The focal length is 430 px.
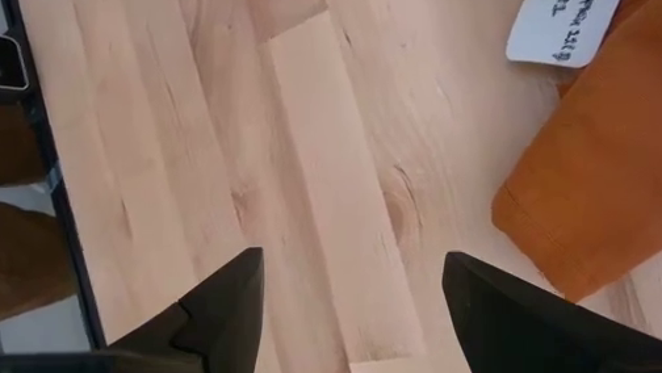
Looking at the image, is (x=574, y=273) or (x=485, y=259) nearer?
(x=574, y=273)

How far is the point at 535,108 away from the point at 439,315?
110 millimetres

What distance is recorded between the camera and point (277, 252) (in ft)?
0.83

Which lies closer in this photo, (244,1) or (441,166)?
(441,166)

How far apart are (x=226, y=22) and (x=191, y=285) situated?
0.559ft

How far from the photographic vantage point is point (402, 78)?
0.719ft

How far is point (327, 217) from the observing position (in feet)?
0.79

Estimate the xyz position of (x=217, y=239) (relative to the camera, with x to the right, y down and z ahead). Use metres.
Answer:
(-0.073, 0.034, 0.270)

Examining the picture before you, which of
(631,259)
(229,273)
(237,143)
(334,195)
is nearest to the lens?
(229,273)

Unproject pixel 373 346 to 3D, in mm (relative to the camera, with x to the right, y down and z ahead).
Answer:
(23, 88, 234)

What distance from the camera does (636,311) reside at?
0.19 meters

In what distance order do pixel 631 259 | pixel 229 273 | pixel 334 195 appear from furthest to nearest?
pixel 334 195 → pixel 631 259 → pixel 229 273

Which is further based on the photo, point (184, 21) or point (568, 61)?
point (184, 21)

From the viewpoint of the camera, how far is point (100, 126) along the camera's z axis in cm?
30.4

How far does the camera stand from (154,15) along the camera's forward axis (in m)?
0.28

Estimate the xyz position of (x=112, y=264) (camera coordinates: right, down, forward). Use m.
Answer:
(-0.164, 0.059, 0.308)

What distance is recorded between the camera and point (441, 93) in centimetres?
21.2

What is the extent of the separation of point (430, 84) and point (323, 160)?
68 millimetres

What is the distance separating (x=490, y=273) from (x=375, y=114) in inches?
5.73

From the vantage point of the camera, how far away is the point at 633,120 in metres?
0.15

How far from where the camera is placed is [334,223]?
238 mm

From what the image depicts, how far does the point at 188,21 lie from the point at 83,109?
11.4cm

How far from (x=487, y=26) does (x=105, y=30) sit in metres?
0.25
